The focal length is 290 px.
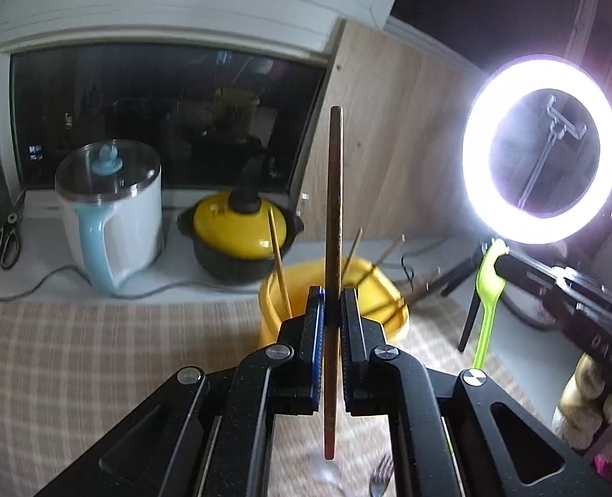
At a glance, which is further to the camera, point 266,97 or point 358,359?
point 266,97

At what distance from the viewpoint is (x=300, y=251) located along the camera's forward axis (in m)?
0.544

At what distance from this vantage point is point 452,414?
6.2cm

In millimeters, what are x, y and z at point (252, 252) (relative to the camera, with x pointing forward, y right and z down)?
(389, -73, 6)

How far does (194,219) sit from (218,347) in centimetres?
18.4

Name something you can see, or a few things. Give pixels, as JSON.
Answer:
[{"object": "wooden chopstick", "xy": [332, 218]}, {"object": "round yellow tub", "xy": [277, 302]}]

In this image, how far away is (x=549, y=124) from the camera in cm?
24.2

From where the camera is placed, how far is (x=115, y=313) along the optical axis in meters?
0.328

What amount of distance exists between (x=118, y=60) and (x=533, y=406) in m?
0.955

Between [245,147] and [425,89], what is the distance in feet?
1.221

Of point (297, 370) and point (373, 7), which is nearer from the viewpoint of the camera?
point (297, 370)

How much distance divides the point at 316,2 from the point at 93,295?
21.70 inches

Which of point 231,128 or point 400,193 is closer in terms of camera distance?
point 231,128

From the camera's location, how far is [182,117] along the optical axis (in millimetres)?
446

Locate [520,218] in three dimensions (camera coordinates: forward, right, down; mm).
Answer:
(322, 302, -37)

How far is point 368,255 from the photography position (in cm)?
59.7

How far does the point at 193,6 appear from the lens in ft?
0.888

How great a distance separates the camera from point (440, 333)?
1.522 feet
